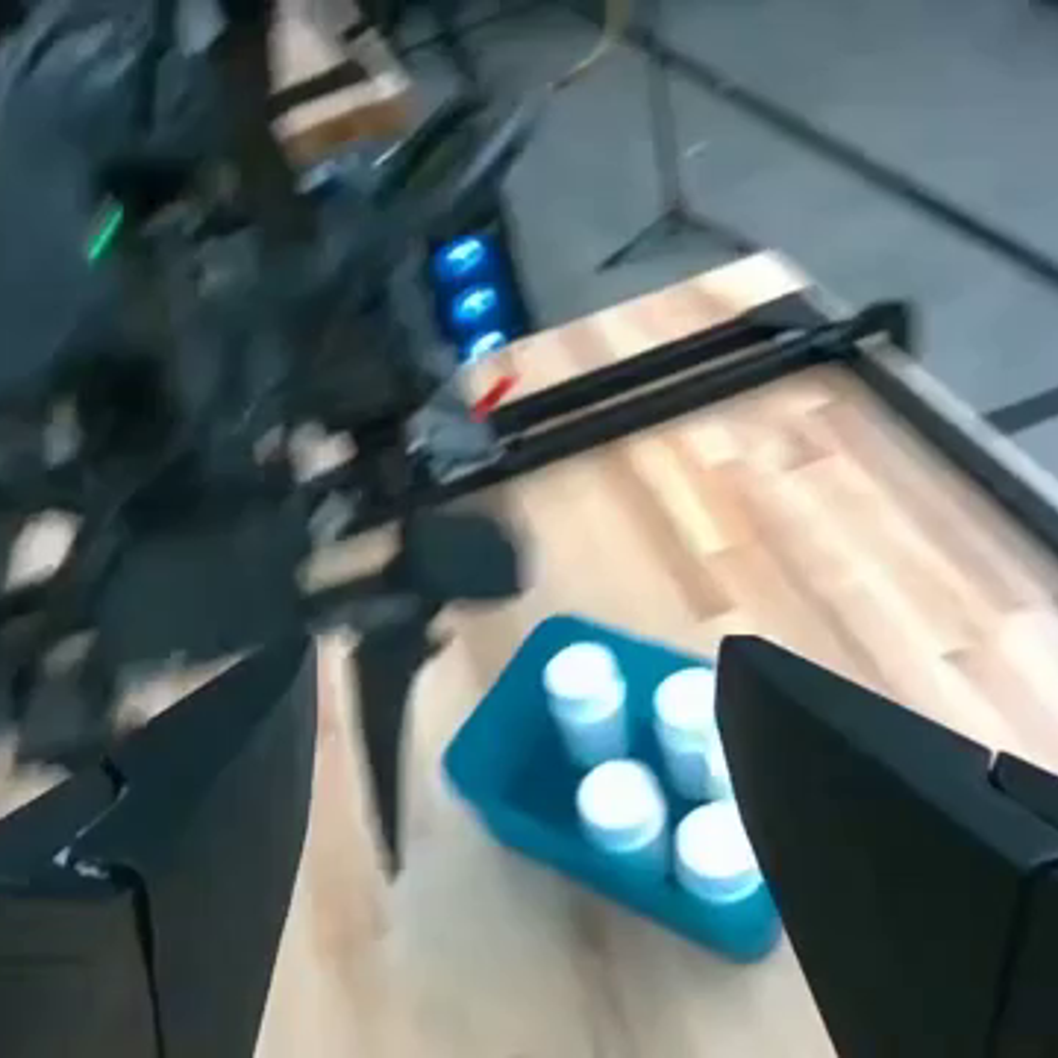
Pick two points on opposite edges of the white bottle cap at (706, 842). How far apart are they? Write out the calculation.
Actual size ≈ 4.1 cm
Endpoints: (694, 809), (728, 900)
Size in pixels = √((728 − 694)² + (900 − 809)²) = 97 px
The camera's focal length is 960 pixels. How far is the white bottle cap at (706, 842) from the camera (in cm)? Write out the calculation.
Distance = focal length × actual size / size in pixels = 960 × 4.1 / 97 = 40.6 cm
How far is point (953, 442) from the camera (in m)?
0.662
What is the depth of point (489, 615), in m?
0.673
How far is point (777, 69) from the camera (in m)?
3.444
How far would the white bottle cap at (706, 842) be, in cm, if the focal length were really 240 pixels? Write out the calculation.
Distance = focal length × actual size / size in pixels = 240 × 4.1 / 97 = 10.1 cm
